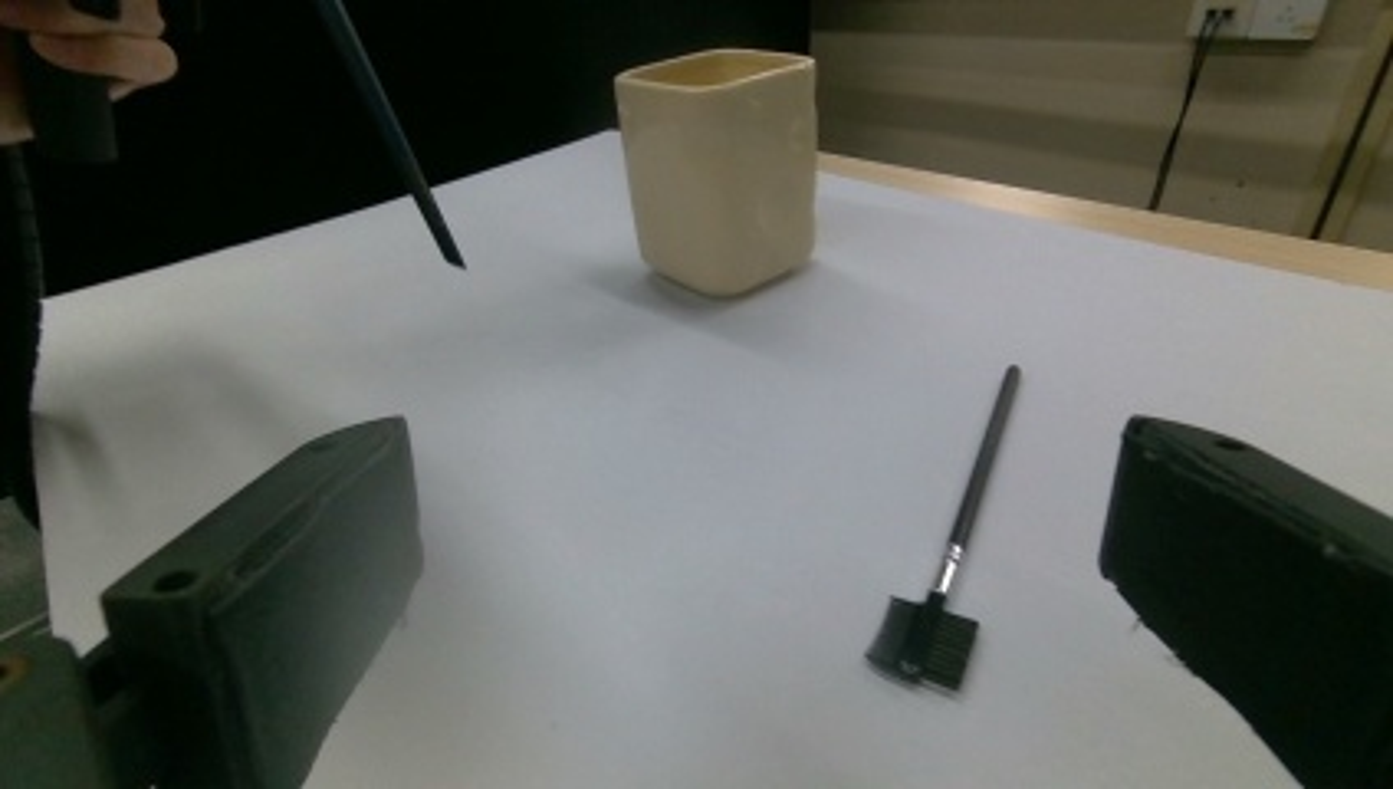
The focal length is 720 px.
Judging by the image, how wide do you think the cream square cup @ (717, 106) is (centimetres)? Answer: 9.8 cm
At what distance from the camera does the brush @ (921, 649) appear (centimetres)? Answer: 19.6 cm
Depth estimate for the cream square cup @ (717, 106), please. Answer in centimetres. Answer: 32.5 cm
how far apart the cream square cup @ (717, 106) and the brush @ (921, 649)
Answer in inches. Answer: 9.6 in
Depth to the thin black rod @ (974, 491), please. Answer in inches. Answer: 9.7 in
